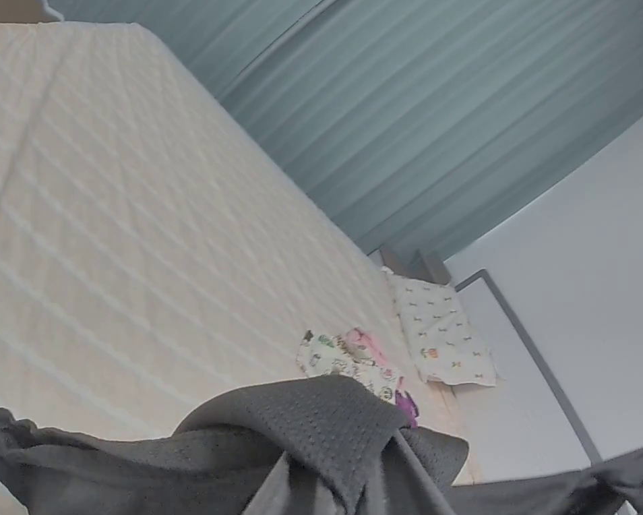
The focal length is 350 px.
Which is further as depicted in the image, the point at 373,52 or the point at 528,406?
the point at 373,52

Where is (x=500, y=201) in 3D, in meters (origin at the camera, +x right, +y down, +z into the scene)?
(1.106, -0.338, 1.989)

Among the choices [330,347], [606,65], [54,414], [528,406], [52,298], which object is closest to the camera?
[54,414]

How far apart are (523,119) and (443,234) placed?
84.1 cm

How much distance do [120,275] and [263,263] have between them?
1.436ft

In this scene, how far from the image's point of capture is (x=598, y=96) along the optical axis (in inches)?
62.69

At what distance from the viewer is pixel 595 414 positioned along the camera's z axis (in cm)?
99.5

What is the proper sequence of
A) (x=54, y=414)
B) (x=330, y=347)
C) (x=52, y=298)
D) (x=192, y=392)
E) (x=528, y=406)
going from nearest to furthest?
(x=54, y=414)
(x=52, y=298)
(x=192, y=392)
(x=330, y=347)
(x=528, y=406)

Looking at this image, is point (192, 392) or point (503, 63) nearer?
point (192, 392)

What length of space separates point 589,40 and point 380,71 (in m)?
1.262

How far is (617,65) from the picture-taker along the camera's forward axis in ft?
4.858

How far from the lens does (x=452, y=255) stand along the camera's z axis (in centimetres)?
219.8

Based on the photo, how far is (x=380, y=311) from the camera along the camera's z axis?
4.776 feet

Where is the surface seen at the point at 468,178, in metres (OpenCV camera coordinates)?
(0.858, -0.455, 1.906)

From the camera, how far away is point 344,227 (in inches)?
81.49

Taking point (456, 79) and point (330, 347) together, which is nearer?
point (330, 347)

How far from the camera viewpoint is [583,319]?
127.2cm

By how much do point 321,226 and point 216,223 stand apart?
714 mm

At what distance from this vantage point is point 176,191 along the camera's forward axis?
0.809 metres

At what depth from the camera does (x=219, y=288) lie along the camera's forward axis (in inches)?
29.00

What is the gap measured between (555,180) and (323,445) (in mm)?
2388

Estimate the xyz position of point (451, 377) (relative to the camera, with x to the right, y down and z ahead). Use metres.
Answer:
(0.525, 0.494, 1.336)

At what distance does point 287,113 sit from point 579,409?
6.094 feet
